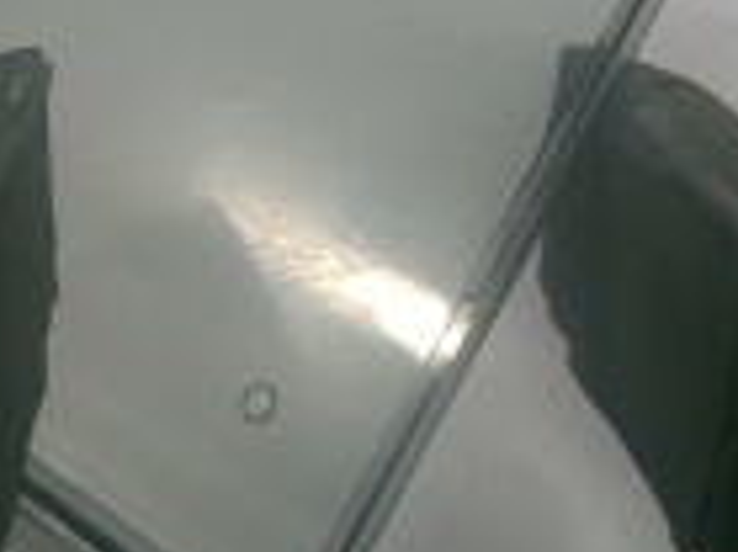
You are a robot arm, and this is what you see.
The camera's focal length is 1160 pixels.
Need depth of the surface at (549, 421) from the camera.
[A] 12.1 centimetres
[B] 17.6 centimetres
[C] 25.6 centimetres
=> [A] 12.1 centimetres
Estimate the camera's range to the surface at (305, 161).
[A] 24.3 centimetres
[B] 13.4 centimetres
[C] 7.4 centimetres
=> [B] 13.4 centimetres
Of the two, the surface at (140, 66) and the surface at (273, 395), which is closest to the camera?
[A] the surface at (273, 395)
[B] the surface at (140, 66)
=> [A] the surface at (273, 395)
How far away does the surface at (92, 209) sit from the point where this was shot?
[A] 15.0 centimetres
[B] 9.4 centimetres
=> [A] 15.0 centimetres
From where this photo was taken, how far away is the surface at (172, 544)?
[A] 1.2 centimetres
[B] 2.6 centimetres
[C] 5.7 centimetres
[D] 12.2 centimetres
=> [D] 12.2 centimetres
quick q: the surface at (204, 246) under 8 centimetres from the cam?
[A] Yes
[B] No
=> [B] No
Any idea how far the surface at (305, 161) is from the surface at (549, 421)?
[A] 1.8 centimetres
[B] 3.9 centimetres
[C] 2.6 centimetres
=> [B] 3.9 centimetres
